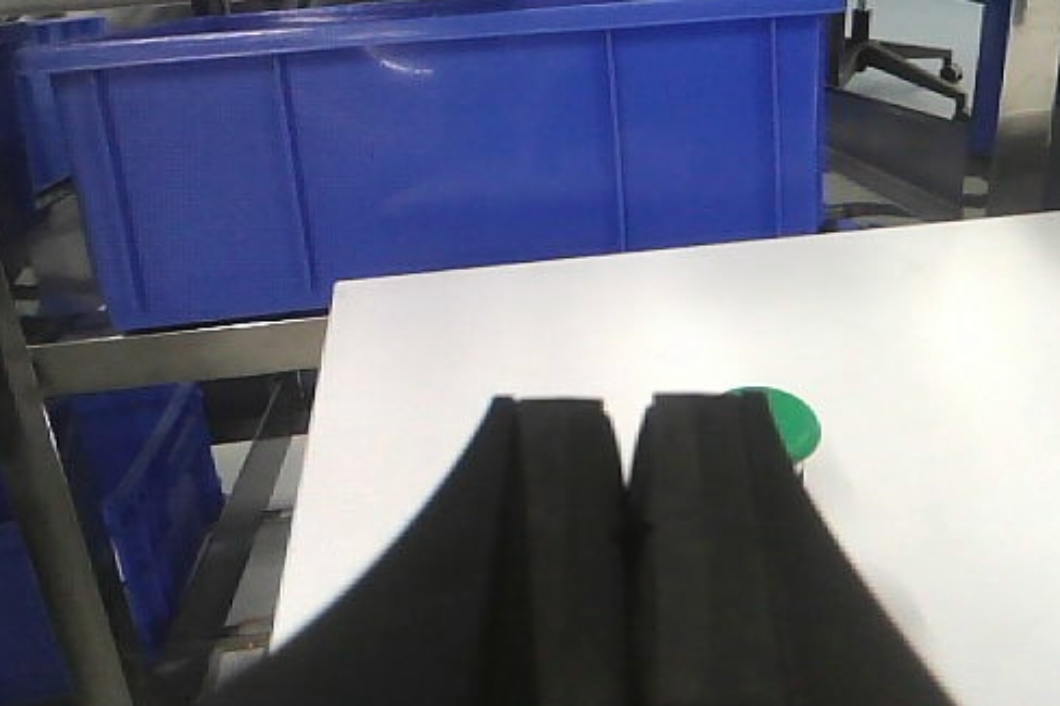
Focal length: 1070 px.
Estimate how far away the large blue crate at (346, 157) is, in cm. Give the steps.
Actual span ≈ 44.2 cm
Opposite edges: (78, 185), (825, 109)
Span in the image = sqrt((825 - 78)^2 + (185 - 109)^2) = 751 px
Depth = focal length * actual span / span in the image = 1070 * 44.2 / 751 = 63.0 cm
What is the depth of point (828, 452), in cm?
43.0
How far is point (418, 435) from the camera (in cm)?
45.2
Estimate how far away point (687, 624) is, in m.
0.078
